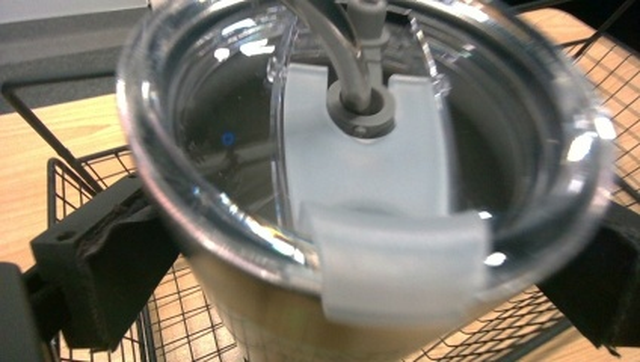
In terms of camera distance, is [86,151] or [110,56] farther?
[110,56]

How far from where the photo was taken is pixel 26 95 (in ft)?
3.723

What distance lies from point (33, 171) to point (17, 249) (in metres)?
0.061

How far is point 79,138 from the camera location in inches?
9.97

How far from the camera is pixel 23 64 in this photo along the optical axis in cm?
121.5

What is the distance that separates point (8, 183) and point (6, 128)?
0.184ft

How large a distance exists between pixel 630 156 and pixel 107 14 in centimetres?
169.5

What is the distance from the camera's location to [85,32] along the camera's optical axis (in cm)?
135.0

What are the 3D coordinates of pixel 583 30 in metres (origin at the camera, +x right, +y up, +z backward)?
(0.326, 0.187, -0.403)

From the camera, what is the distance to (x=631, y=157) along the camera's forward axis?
28.5 cm

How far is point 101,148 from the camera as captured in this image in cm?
24.9

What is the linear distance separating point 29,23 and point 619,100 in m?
1.800

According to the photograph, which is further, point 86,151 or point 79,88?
point 79,88

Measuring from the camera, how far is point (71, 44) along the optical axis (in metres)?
1.302

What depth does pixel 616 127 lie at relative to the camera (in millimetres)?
308

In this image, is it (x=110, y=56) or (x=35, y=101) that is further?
(x=110, y=56)

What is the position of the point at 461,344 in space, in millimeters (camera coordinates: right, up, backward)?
(80, -93, -184)
